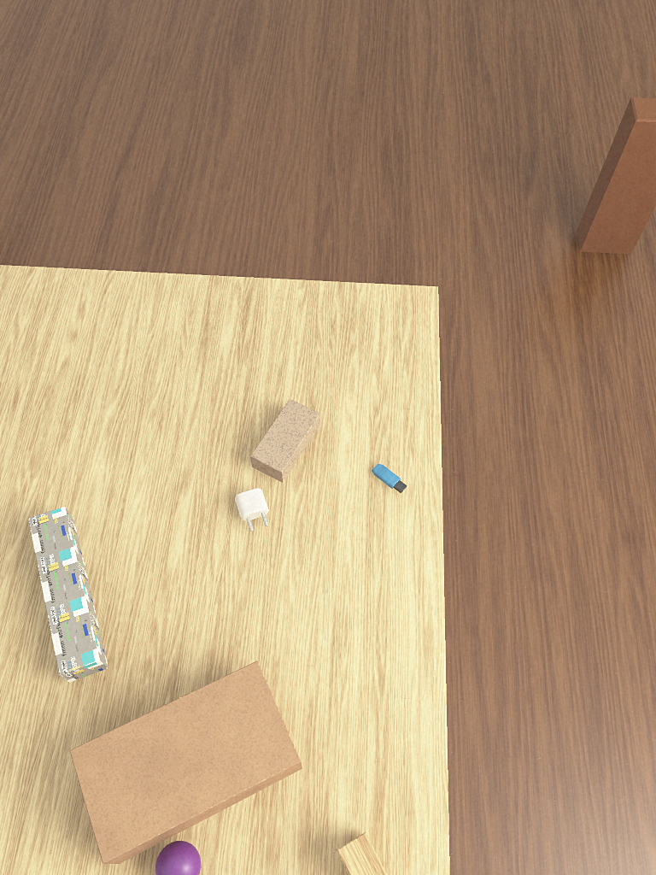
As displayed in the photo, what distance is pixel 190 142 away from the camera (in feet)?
7.464

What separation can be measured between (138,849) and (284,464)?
43.9 cm

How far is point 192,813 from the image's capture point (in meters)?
0.712

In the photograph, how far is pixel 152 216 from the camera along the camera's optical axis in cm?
212.3

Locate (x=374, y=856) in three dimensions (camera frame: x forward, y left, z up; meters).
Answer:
(0.716, -0.044, -0.398)

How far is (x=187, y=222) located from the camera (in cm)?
211.3

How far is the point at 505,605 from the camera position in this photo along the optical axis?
158.4 cm

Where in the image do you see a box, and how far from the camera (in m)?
[67,596], 0.844 m

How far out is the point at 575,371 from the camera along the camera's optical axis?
187.8 cm

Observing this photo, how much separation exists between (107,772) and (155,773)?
0.155 feet

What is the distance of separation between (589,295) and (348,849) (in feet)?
5.376

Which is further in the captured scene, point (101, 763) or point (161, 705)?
point (161, 705)

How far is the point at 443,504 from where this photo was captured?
1697mm

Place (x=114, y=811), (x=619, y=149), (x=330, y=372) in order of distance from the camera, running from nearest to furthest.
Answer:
(x=114, y=811) < (x=330, y=372) < (x=619, y=149)

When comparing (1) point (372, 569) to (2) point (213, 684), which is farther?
(1) point (372, 569)

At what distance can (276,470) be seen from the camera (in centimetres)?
93.5

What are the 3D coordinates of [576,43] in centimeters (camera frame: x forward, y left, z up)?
(253.1, -83.7, 132.4)

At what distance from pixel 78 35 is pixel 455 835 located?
260.3 centimetres
